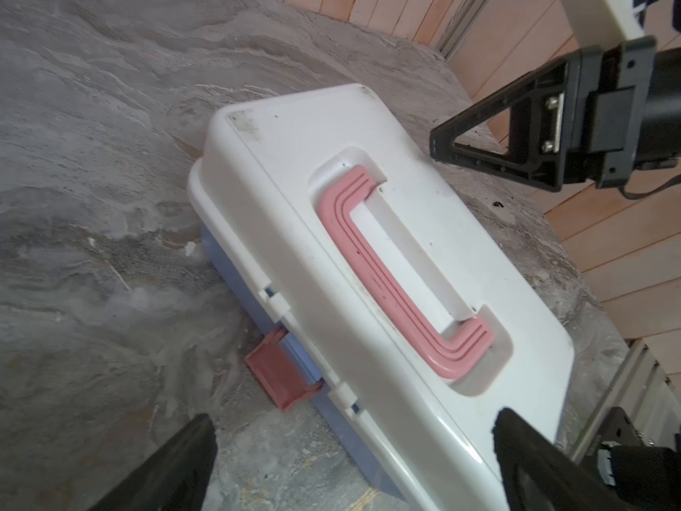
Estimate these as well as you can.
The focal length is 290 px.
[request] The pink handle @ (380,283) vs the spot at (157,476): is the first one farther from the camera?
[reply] yes
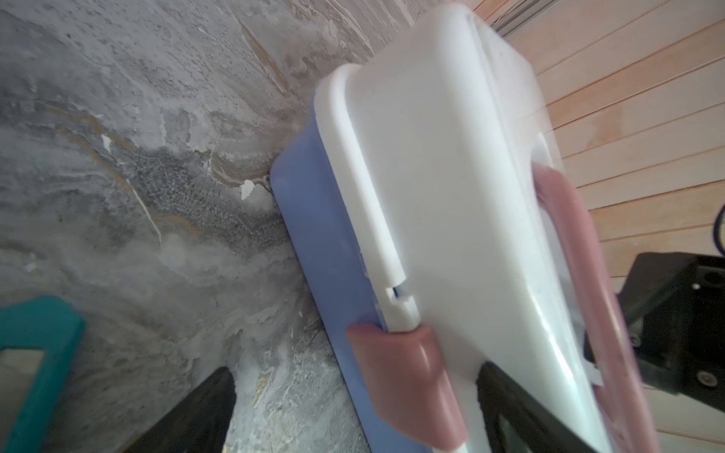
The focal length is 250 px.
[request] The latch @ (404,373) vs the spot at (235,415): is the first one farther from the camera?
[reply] no
